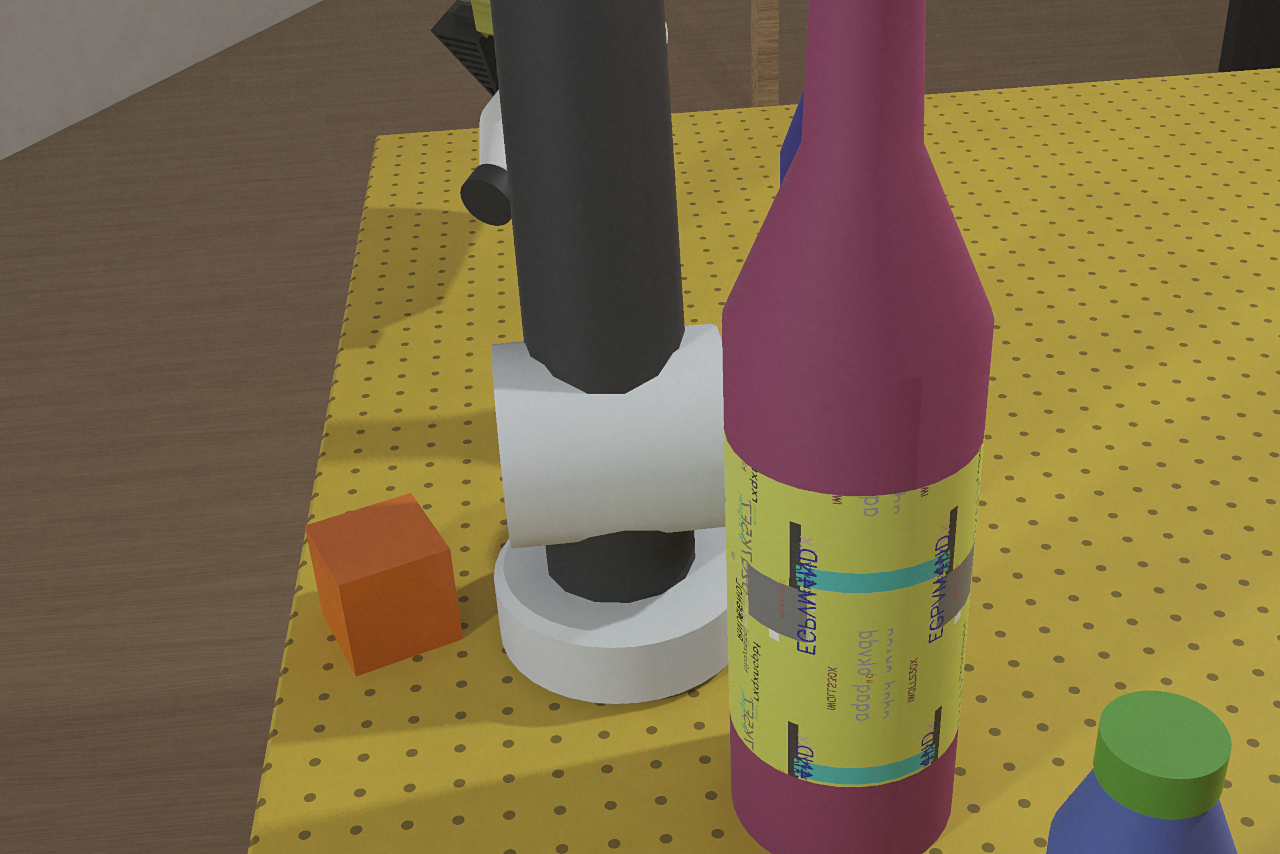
**Checking: how far is the cube located at (384, 583) from my camera right now?
[a] 214.1 inches
[b] 22.4 inches
[c] 100.9 inches
[d] 47.5 inches**
[b]

**Which one's nearer, the surface at (1039, 481) or the surface at (760, 662)?
[a] the surface at (1039, 481)
[b] the surface at (760, 662)**
[b]

**Which of the surface at (645, 675) or the surface at (782, 628) is the shorter distance from the camera?
[a] the surface at (645, 675)
[b] the surface at (782, 628)**
[b]

**Which is the more faraway one, the surface at (214, 233) or the surface at (779, 332)?
[a] the surface at (779, 332)
[b] the surface at (214, 233)**
[b]

**In this picture, how far from the camera is the surface at (640, 711)?
[a] 22.0 inches
[b] 35.0 inches**
[a]

**How far off is the cube located at (384, 583) from the surface at (782, 628)?
[a] 7.4 inches
[b] 3.5 inches
[c] 0.8 inches
[d] 1.7 inches**
[a]

